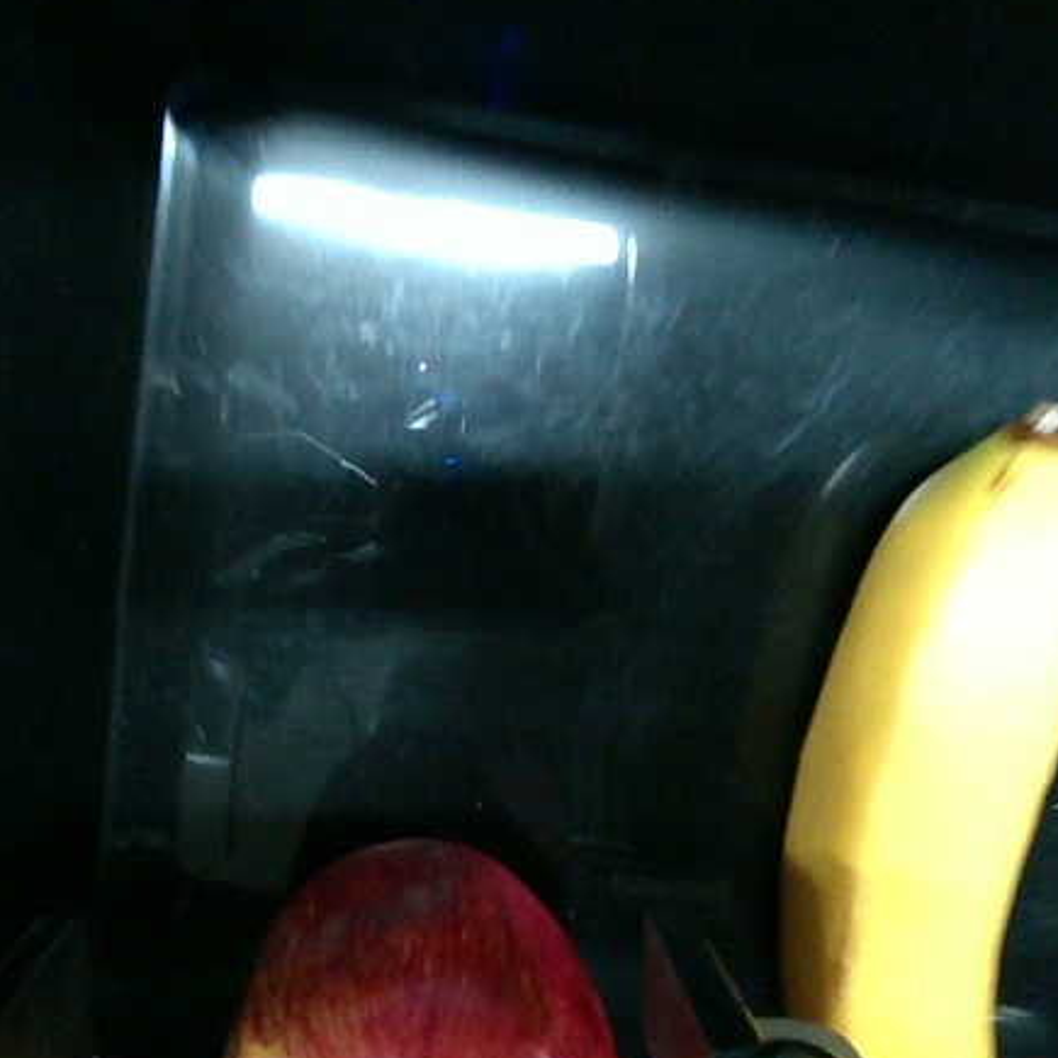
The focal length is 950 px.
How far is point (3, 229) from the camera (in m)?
0.127
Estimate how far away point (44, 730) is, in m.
0.173
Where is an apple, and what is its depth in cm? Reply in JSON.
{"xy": [426, 1010], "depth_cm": 15.0}
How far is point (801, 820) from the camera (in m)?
0.188
